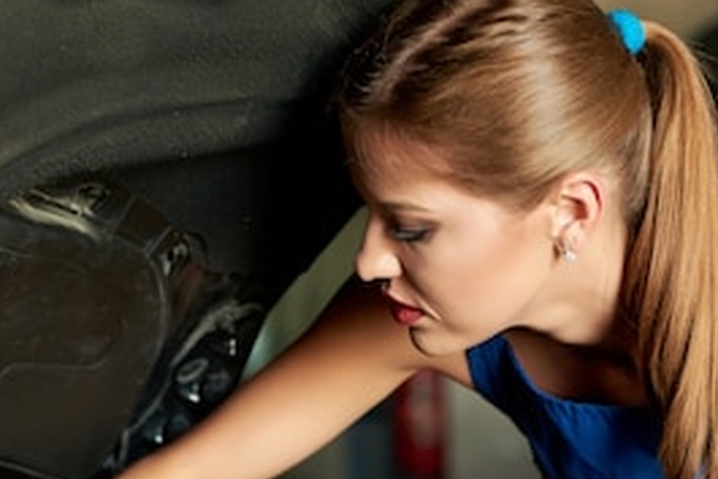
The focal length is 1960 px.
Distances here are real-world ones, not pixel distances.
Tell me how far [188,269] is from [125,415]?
0.51ft

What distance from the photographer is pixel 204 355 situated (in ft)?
5.94

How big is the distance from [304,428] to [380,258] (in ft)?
1.08

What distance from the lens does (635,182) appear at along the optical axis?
1609mm

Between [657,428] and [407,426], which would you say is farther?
[407,426]

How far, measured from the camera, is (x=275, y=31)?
153cm

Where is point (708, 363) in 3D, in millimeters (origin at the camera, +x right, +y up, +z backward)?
(282, -101, -1582)

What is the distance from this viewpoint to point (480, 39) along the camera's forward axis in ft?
4.92

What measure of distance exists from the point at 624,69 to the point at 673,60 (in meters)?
0.07

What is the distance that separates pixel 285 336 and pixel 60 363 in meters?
0.51

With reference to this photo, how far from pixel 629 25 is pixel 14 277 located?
54 centimetres

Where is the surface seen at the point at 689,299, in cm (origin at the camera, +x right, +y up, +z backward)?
(27, -5, -158)

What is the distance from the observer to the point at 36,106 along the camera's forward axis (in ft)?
4.75

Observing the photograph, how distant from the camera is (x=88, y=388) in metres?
1.71

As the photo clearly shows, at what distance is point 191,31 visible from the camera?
1.48m

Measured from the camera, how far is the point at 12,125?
4.74ft

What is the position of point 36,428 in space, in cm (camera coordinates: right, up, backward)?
(-28, -17, -170)

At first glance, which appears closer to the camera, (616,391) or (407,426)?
(616,391)

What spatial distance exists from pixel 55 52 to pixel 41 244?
21 centimetres

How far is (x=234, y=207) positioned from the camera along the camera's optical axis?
5.56 feet

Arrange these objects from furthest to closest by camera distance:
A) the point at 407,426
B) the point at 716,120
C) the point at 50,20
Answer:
the point at 407,426 → the point at 716,120 → the point at 50,20

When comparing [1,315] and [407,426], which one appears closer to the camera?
[1,315]

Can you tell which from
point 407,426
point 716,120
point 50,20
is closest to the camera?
point 50,20
